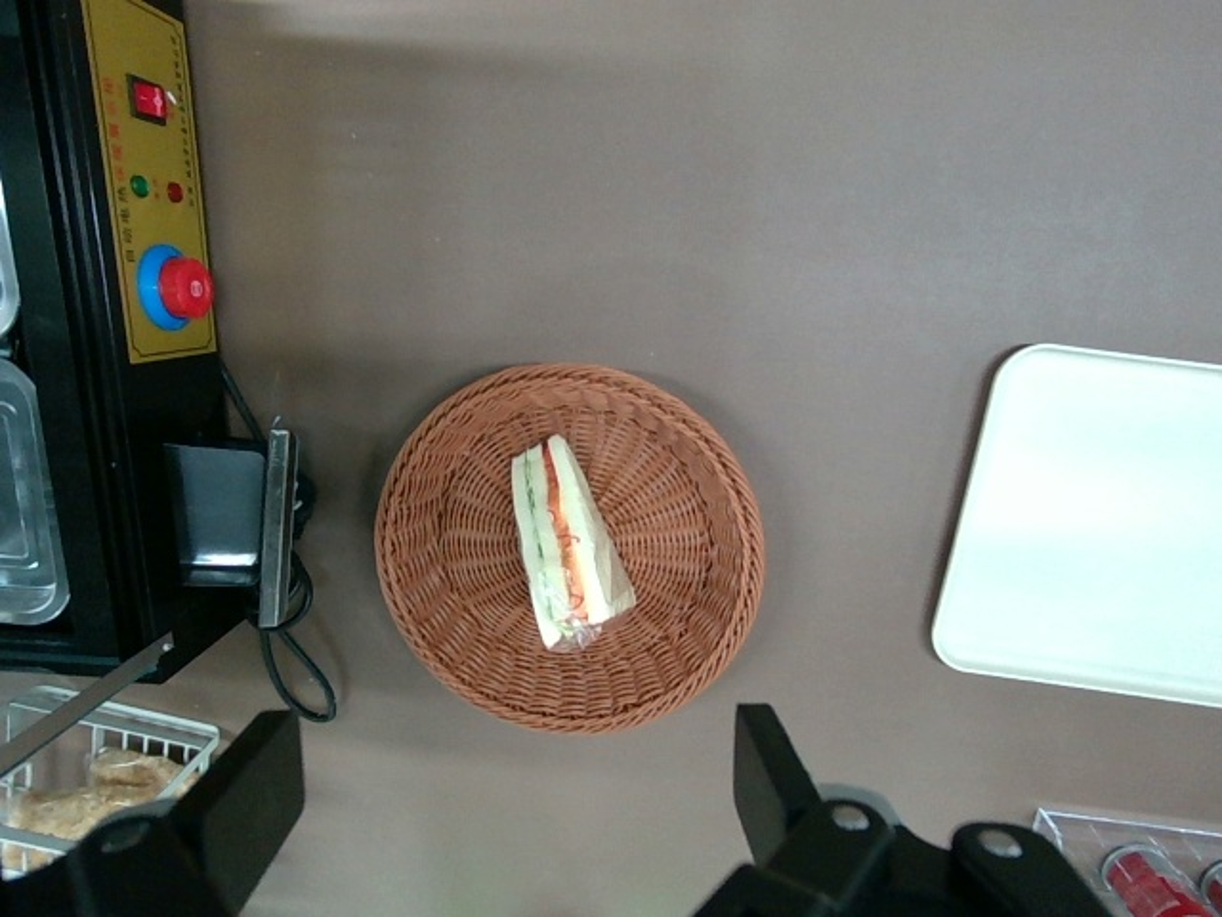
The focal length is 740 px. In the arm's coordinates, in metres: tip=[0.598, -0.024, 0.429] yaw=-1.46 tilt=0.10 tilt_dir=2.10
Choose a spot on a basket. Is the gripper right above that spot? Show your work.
Basket: at (673, 491)
Where the gripper would land: (646, 427)
Error right in the image ≈ 0.020 m
Error up in the image ≈ -0.052 m
Image right, in the arm's axes = (cos(yaw), sin(yaw)) = (cos(-1.46), sin(-1.46)) = (0.111, -0.994)
Image up, in the arm's axes = (-sin(yaw), cos(yaw)) = (0.994, 0.111)
Move = error right × image right + error up × image up = 0.020 × (0.111, -0.994) + (-0.052) × (0.994, 0.111) = (-0.049, -0.026) m
Target = tip + move = (0.598, -0.024) + (-0.049, -0.026) = (0.549, -0.050) m
Distance to move = √((-0.049)² + (-0.026)²) = 0.055 m
Lined up (within 0.02 m)? 0.055 ≥ 0.02, so no
